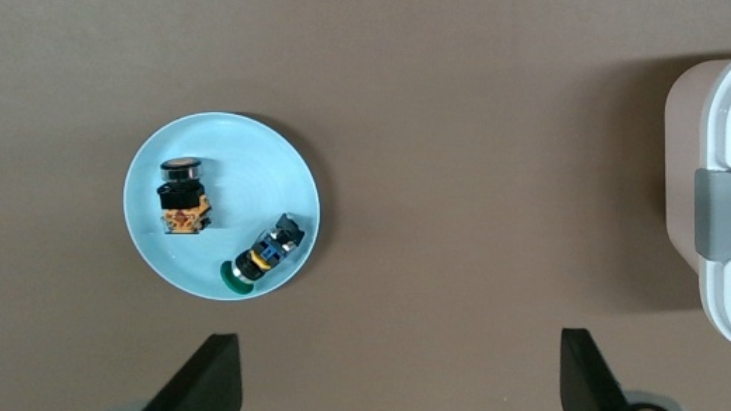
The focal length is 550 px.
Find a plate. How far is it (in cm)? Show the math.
Position in the image: (257, 180)
Edges: (124, 206), (319, 206)
Size in pixels = 319 − 124 = 195 px
True size ≈ 18.5 cm
Depth = focal length × true size / size in pixels = 550 × 18.5 / 195 = 52.2 cm
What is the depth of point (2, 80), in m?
0.507
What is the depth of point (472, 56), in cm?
50.6
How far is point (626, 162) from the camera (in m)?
0.524
